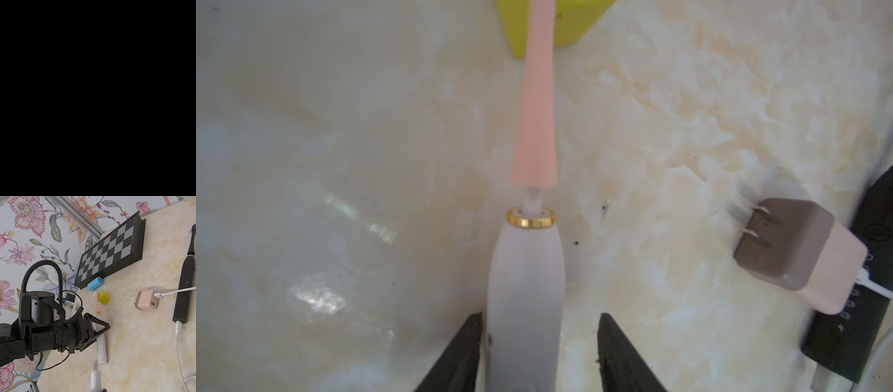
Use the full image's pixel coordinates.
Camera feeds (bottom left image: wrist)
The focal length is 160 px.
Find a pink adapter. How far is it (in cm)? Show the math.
Location: (146, 299)
Edge pixels: (136, 297), (157, 302)
Size in the image = √((157 − 136)² + (302 − 297)²) = 22 px
Real size ≈ 4.9 cm
Distance = focal length × real size / size in the image = 160 × 4.9 / 22 = 35.6 cm
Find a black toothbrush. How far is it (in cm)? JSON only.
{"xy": [184, 279], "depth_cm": 31.6}
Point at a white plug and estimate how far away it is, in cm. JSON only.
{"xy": [95, 377], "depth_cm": 9.1}
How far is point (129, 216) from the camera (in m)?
0.61
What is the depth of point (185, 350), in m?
0.29
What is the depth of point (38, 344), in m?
0.31
